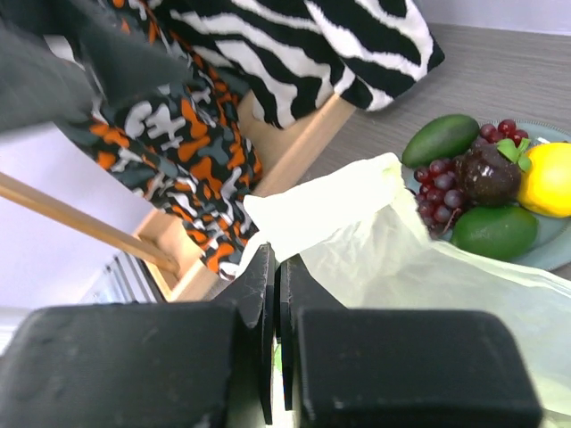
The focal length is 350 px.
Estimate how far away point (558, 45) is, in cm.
48.5
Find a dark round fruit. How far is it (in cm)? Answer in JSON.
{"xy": [421, 174], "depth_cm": 43.3}
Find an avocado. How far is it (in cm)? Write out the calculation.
Location: (500, 232)
Edges: (489, 257), (501, 207)
Size in the image = sqrt((501 - 489)^2 + (257 - 207)^2) = 51 px
Actual size ≈ 5.5 cm
Depth = focal length * actual size / size in the image = 350 * 5.5 / 51 = 37.7 cm
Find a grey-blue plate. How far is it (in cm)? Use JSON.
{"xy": [550, 253], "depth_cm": 36.6}
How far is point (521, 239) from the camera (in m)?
0.354
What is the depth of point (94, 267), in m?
0.818
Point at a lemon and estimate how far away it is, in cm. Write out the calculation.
Location: (544, 195)
Edges: (544, 144), (544, 215)
Size in the image = 215 - 144 = 71 px
Actual size ≈ 7.4 cm
Depth = focal length * actual size / size in the image = 350 * 7.4 / 71 = 36.5 cm
